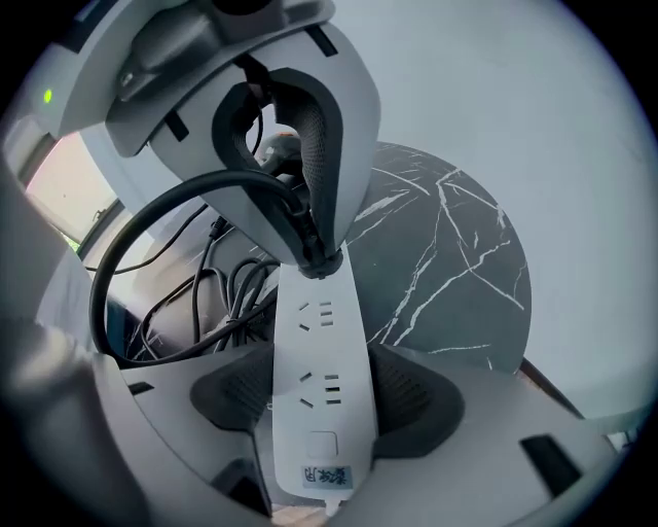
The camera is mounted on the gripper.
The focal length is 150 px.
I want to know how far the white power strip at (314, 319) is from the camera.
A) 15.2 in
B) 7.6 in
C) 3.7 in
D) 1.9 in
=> C
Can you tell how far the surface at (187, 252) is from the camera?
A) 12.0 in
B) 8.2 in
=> B
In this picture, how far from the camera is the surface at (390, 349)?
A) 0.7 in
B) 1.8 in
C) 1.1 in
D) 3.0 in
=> D
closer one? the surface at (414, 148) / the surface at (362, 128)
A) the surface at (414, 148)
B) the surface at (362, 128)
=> B
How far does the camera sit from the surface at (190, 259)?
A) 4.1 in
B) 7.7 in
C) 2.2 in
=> B
